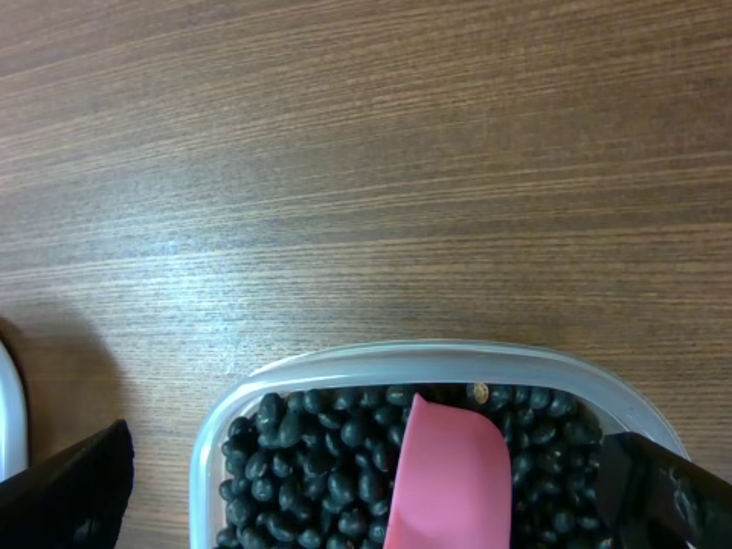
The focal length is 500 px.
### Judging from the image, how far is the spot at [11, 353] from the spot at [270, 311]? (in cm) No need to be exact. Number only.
19

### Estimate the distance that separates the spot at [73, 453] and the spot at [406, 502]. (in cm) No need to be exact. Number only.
9

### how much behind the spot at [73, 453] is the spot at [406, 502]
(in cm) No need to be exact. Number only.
6

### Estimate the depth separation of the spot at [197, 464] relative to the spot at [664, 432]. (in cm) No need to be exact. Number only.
5

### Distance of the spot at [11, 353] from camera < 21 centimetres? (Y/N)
N.

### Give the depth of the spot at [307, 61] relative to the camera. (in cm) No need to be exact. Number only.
26

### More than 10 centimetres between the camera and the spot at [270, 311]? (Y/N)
Y.

